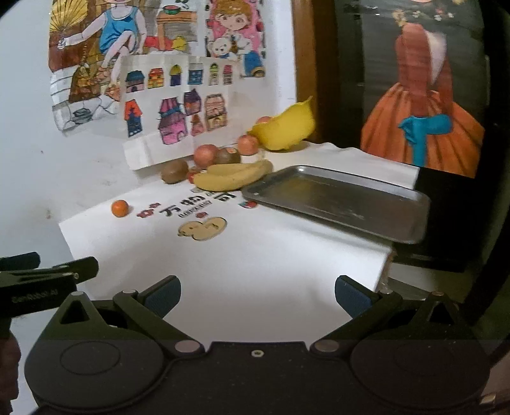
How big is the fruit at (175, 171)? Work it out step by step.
Physical size ≈ 6.2 cm
Endpoints: (160, 175), (188, 168)
Size in pixels = √((188 − 160)² + (175 − 168)²) = 29 px
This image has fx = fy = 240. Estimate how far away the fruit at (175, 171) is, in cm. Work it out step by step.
Distance from the camera = focal length × physical size / size in pixels = 240 × 6.2 / 29 = 51.3 cm
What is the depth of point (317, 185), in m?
0.443
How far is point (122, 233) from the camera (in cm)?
32.8
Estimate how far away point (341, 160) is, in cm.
59.8
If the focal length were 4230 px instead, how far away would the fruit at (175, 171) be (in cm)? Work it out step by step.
Distance from the camera = focal length × physical size / size in pixels = 4230 × 6.2 / 29 = 904.3 cm
